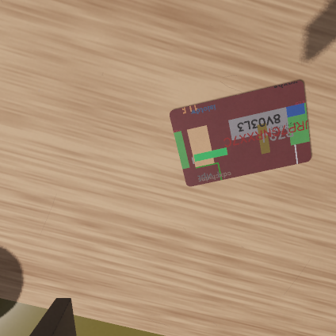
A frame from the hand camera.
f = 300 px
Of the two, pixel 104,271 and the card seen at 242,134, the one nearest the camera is the card seen at 242,134.
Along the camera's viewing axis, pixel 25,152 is 8.1 inches out.
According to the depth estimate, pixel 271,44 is 6.9 inches from the camera.
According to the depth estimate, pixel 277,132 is 7.5 inches from the camera.
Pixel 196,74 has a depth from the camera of 7.2 inches.
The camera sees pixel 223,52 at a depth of 7.1 inches.
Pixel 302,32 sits 6.8 inches from the camera.
